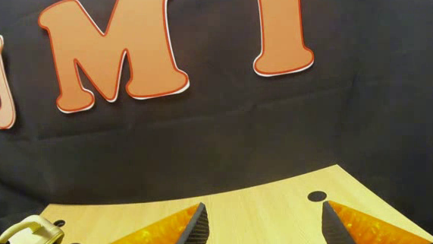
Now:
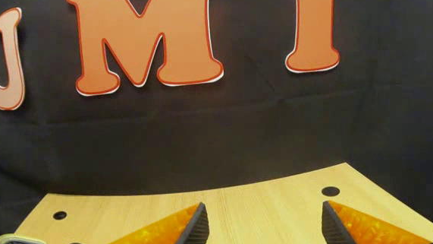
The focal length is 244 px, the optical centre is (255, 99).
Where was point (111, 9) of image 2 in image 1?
[78, 30]
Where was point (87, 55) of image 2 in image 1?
[62, 75]
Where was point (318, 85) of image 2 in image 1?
[294, 87]
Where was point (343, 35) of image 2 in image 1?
[317, 32]
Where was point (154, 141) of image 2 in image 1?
[134, 153]
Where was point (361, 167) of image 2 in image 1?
[351, 169]
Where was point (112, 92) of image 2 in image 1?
[89, 108]
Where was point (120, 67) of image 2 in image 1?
[92, 84]
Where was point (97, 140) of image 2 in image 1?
[83, 154]
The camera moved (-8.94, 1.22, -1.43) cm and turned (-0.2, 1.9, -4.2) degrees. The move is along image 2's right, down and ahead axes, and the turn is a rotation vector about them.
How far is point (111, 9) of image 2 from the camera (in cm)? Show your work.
Same point in image 1: (78, 30)
Lens distortion: too large to triangulate
Depth ≈ 43.1 cm
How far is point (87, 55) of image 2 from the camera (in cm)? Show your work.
Same point in image 1: (62, 75)
Lens distortion: too large to triangulate
Depth ≈ 45.2 cm
